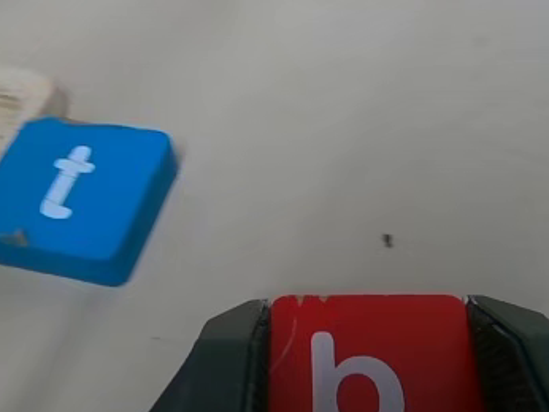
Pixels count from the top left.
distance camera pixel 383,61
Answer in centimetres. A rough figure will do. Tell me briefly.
From where the picture was taken, pixel 383,61 is about 14 cm away.
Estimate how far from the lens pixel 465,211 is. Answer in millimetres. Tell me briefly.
From where the picture was taken, pixel 465,211 is about 114 mm away.
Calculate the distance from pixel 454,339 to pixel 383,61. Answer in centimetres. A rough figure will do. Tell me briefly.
In the real scene, pixel 454,339 and pixel 383,61 are separated by 7 cm, point to point.
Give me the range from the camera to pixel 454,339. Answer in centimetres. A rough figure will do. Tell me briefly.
In camera coordinates, pixel 454,339 has a depth of 9 cm.
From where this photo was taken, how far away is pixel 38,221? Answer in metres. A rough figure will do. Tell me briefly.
In this image, the depth of pixel 38,221 is roughly 0.11 m.
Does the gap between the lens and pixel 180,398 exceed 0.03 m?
Yes
